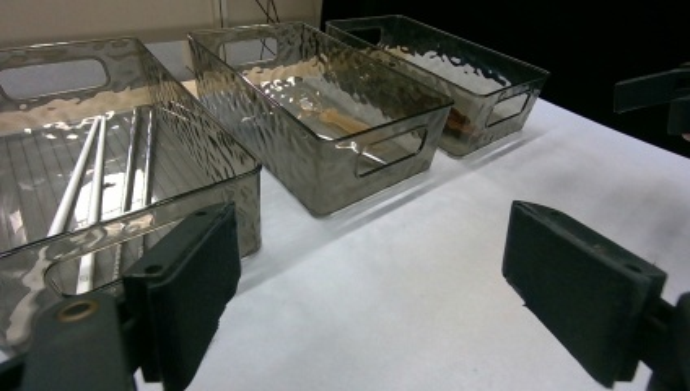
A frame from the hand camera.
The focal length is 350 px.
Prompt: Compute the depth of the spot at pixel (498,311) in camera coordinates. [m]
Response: 0.246 meters.

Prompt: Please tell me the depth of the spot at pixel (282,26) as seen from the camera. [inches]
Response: 17.8 inches.

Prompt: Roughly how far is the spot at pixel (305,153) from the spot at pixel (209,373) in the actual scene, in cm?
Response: 15.8 centimeters.

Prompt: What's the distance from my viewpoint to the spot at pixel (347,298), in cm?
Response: 24.1 centimeters.

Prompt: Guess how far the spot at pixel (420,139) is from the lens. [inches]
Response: 14.1 inches.

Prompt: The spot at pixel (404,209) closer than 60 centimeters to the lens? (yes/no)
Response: Yes.

